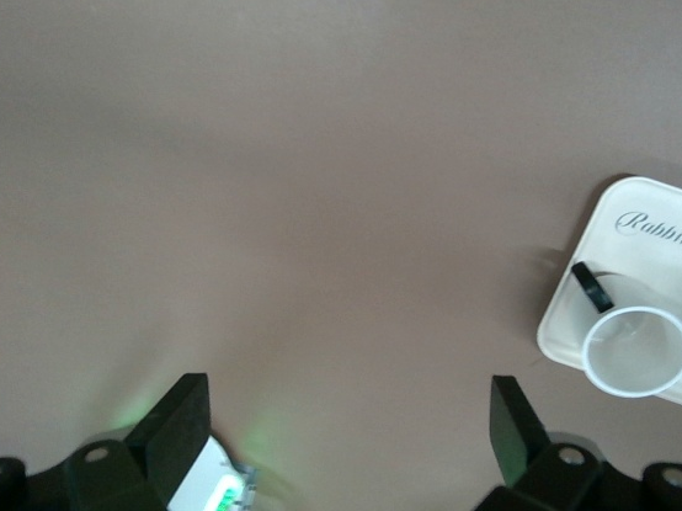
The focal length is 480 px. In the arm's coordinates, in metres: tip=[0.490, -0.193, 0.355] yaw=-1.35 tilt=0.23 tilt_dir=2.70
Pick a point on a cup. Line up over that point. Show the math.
Cup: at (638, 351)
Where the gripper would land: (417, 188)
Gap right in the picture ~ 0.236 m
Gap up in the picture ~ -0.167 m
Picture right, in the arm's axes = (cos(yaw), sin(yaw)) = (cos(-1.35), sin(-1.35)) = (0.219, -0.976)
Picture up, in the arm's axes = (-sin(yaw), cos(yaw)) = (0.976, 0.219)
Move = gap right * picture right + gap up * picture up = 0.236 * (0.219, -0.976) + (-0.167) * (0.976, 0.219) = (-0.111, -0.267) m
New position = tip + move = (0.490, -0.193) + (-0.111, -0.267) = (0.379, -0.460) m
Length of the move = sqrt((-0.111)**2 + (-0.267)**2) = 0.289 m
Lined up to begin with (within 0.02 m)? 0.289 >= 0.02, so no
